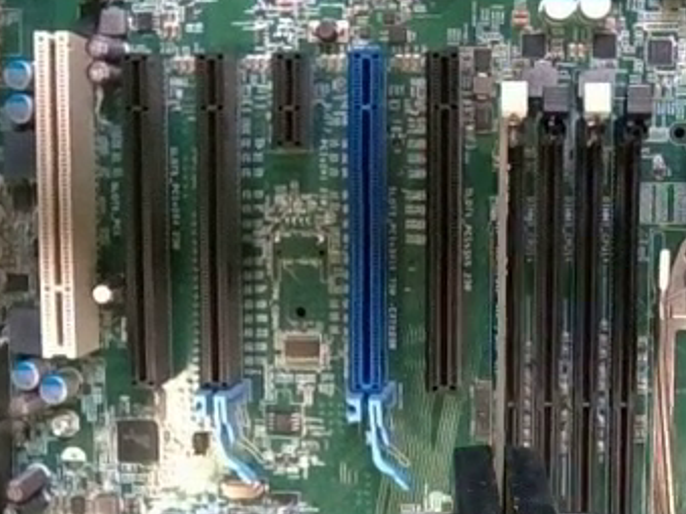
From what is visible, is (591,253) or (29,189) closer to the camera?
(591,253)

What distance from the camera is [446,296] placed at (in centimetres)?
21.2

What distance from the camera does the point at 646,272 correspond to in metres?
0.206

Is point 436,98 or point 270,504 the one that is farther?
point 270,504

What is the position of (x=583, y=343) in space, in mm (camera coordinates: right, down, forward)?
(64, 23, 208)

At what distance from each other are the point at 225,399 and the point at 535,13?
13.1cm

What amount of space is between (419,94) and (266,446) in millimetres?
107

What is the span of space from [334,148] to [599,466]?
0.112 meters

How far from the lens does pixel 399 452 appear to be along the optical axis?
22.2 centimetres

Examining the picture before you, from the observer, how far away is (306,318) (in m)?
0.223

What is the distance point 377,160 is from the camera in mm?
210

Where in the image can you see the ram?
(504, 298)

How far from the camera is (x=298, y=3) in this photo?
217mm

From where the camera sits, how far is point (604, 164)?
20.3 centimetres

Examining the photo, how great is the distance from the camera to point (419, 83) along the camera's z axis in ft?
0.700

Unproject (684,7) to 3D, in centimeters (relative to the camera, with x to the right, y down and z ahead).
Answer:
(9.0, -6.6, 20.0)

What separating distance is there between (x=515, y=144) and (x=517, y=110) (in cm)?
1.3
